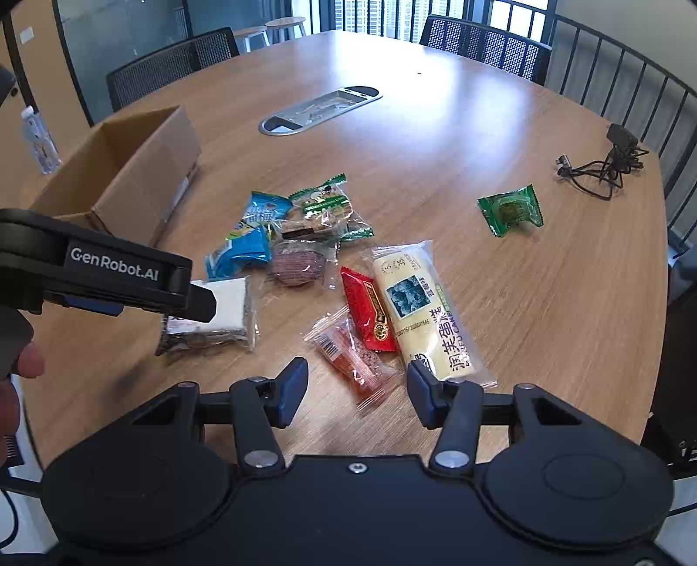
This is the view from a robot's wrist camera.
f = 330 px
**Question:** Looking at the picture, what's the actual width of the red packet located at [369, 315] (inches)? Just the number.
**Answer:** 1

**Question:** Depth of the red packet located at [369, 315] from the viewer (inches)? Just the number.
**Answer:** 9

